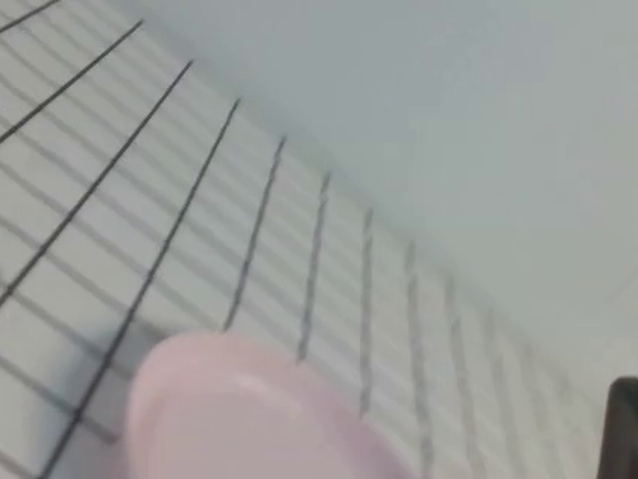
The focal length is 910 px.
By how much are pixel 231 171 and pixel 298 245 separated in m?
0.072

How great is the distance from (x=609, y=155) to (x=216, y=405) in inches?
18.24

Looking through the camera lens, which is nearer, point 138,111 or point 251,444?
point 251,444

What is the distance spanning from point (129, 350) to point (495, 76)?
1.429 feet

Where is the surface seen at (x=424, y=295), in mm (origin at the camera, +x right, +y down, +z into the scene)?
(81, 43, 704)

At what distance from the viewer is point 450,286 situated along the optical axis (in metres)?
0.763

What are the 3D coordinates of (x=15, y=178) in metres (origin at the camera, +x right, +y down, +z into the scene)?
(-0.143, -0.029, 0.439)

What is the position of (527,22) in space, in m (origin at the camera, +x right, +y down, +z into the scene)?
(0.161, -0.167, 0.710)

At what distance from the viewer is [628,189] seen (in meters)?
0.756

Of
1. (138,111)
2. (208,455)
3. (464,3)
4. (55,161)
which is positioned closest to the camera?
(208,455)

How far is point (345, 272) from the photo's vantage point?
62.9 centimetres

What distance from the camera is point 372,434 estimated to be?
45.9 cm

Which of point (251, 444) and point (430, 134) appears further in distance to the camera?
point (430, 134)

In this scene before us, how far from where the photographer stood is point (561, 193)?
0.761 meters

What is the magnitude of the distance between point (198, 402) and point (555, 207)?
45.5 cm

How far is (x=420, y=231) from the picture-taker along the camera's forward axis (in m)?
0.778

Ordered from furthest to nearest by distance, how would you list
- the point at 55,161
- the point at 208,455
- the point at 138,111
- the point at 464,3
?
the point at 464,3 > the point at 138,111 > the point at 55,161 > the point at 208,455

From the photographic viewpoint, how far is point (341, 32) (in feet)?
2.382

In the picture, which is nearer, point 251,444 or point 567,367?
point 251,444

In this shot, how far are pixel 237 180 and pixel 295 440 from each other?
24.0 cm

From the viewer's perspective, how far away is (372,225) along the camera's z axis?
2.446 ft

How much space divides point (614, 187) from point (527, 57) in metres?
0.133

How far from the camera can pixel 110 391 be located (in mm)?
367
